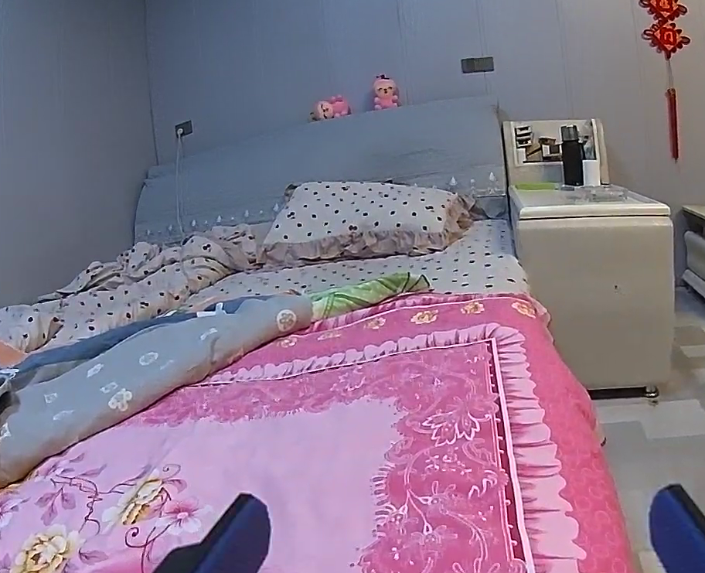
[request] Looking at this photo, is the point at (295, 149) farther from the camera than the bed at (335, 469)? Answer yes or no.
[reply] yes
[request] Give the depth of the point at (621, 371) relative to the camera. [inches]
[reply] I'd estimate 49.4 inches.
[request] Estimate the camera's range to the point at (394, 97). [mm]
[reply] Close to 2305 millimeters.
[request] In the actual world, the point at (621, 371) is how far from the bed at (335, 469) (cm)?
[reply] Estimated: 115.3 centimeters.
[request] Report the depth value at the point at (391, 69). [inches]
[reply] Roughly 91.1 inches.
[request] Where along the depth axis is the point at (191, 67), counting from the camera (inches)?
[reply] Looks like 102.7 inches.
